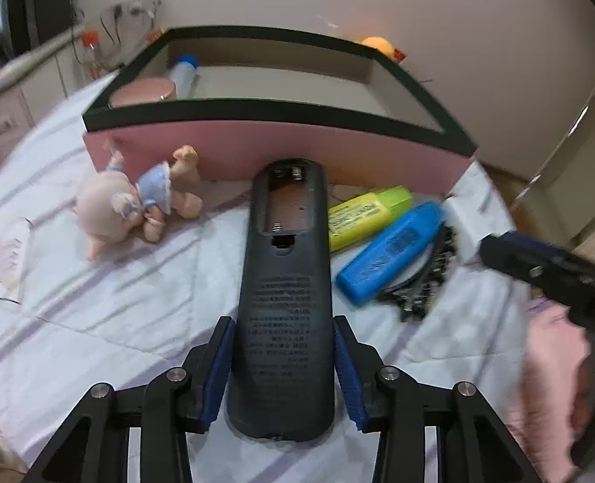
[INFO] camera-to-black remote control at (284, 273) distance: 119 mm
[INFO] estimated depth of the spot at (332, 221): 151 mm
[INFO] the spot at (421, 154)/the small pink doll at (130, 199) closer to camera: the small pink doll at (130, 199)
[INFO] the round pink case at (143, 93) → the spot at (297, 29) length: 1081 mm
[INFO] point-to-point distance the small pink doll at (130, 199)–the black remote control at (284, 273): 82 mm
